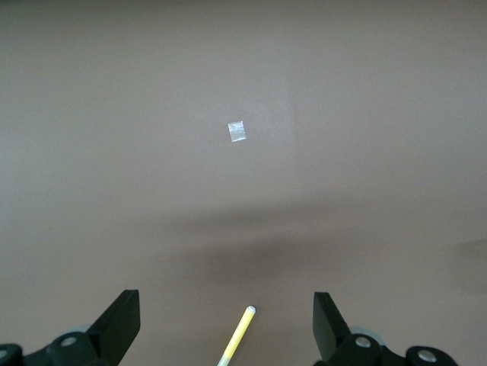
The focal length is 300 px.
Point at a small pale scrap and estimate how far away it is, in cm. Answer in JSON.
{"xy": [236, 127], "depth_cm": 47.7}
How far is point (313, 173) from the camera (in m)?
0.482
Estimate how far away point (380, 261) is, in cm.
49.3
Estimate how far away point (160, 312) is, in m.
0.511
